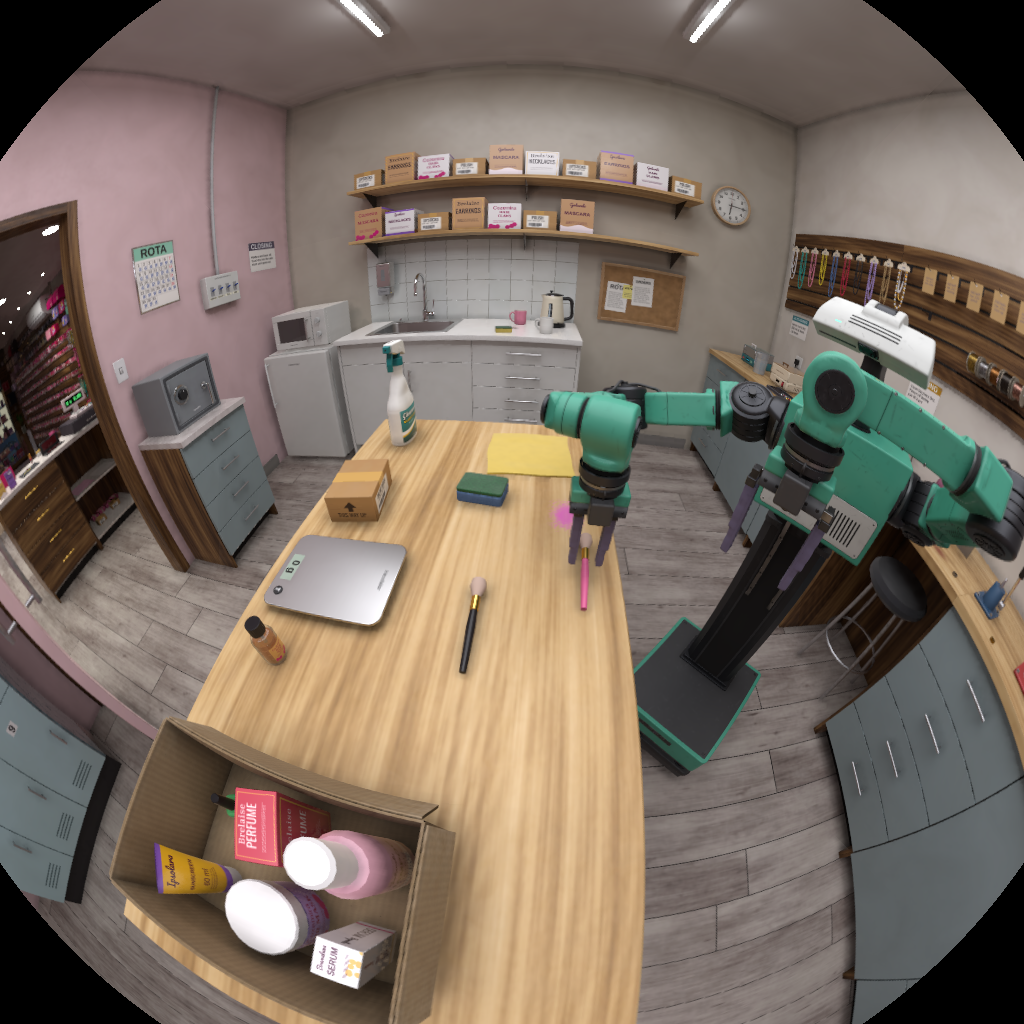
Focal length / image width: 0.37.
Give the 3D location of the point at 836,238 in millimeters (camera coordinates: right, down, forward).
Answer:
(1972, -1662, 1204)

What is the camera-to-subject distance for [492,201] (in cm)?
186.8

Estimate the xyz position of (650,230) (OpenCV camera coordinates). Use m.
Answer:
(0.924, -1.878, 1.882)

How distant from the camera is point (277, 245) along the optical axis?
75.28 inches

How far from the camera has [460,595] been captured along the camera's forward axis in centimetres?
56.2

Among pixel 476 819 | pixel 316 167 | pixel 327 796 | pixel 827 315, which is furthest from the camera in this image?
pixel 316 167

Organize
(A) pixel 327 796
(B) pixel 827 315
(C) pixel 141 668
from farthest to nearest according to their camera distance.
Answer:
1. (C) pixel 141 668
2. (B) pixel 827 315
3. (A) pixel 327 796

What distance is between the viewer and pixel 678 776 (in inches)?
37.97

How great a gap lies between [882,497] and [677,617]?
1.288 metres

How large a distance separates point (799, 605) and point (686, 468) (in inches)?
58.20

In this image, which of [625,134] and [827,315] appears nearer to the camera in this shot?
[827,315]

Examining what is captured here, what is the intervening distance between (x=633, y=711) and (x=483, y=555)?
349 mm

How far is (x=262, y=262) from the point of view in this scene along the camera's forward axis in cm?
182.6

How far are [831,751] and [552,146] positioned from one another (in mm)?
3592

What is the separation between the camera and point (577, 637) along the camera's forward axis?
19.91 inches

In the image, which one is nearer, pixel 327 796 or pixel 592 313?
pixel 327 796

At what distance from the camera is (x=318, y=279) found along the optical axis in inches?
87.45

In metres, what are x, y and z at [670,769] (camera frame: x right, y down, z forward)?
(0.539, 0.876, 0.983)

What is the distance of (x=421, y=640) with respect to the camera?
494mm

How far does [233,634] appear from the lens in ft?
1.511

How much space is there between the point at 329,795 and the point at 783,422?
76.9cm

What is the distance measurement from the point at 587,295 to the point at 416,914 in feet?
9.184
